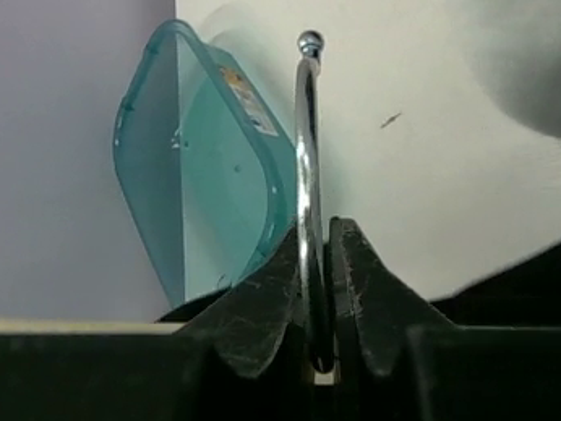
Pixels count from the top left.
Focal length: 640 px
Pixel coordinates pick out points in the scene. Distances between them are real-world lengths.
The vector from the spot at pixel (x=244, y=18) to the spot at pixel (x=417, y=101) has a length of 32 cm.
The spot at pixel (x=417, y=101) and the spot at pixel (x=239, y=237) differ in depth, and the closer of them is the spot at pixel (x=417, y=101).
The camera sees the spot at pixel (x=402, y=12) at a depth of 60 cm.
